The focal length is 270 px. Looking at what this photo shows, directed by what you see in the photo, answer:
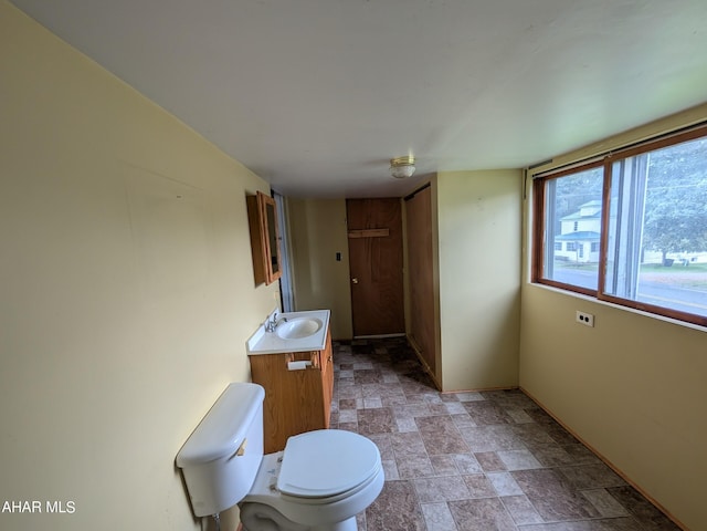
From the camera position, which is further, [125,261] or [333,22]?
[125,261]

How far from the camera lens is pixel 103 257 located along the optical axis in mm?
769

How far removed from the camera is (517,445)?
2.02 metres

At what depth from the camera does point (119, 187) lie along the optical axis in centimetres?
84

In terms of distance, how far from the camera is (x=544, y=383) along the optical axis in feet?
7.87

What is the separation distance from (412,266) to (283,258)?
5.61 feet

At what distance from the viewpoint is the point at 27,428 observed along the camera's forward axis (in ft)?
1.82

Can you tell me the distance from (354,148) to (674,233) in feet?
5.89

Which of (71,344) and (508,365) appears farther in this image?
(508,365)

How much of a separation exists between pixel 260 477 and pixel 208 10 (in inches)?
69.8

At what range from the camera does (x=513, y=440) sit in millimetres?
2070

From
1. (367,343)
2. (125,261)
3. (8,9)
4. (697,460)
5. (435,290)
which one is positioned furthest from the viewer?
(367,343)

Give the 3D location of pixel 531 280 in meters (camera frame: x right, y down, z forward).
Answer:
(1.65, 0.14, 2.52)

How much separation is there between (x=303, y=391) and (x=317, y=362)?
0.23 metres

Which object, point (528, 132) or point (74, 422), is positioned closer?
point (74, 422)

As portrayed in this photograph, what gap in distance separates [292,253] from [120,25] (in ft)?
10.6

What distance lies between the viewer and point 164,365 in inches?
38.9

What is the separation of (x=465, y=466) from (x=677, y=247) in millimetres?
1797

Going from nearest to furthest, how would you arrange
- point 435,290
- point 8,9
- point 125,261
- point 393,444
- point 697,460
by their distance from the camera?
1. point 8,9
2. point 125,261
3. point 697,460
4. point 393,444
5. point 435,290

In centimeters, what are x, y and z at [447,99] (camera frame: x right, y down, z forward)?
(37, -65, 106)

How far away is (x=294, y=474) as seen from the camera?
4.17 ft

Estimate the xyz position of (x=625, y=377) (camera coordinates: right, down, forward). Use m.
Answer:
(1.67, 0.69, 1.67)

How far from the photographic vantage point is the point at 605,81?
39.4 inches
